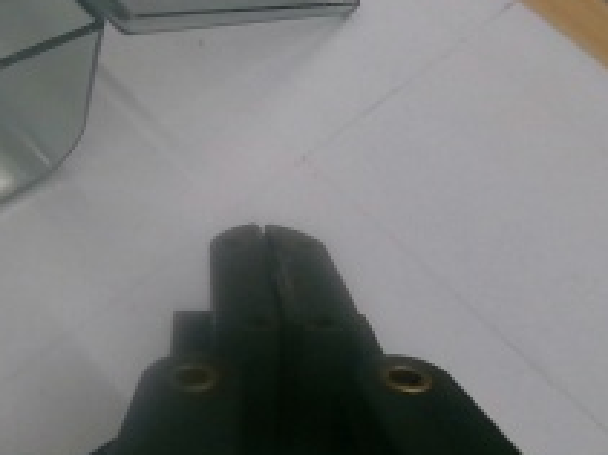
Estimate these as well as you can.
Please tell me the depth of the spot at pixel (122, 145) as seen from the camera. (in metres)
It's 0.165 metres away.

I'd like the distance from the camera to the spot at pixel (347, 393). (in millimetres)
Estimated at 75 millimetres.

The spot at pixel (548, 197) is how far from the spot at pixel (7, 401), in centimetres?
Around 17.7 centimetres, point to point.

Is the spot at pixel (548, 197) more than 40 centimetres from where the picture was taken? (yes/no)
No.

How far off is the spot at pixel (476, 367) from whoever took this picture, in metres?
Depth: 0.169 metres.

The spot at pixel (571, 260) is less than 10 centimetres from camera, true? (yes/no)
No.

